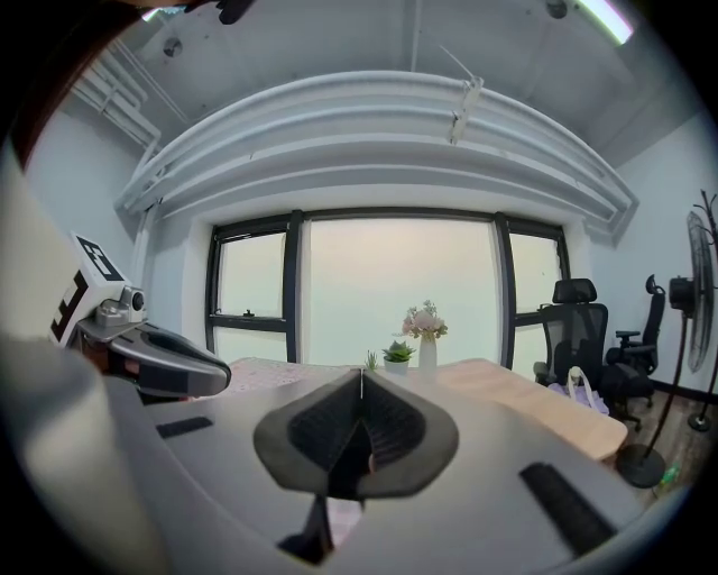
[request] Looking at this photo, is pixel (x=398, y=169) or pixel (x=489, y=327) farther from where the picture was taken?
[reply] Pixel (x=489, y=327) is further away.
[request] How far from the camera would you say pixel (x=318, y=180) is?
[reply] The depth is 989 mm.
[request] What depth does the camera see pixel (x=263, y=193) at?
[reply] Depth: 1012 mm.
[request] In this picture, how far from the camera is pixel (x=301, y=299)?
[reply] The depth is 1257 mm.
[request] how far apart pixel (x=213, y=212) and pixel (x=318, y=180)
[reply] 970 mm or so.
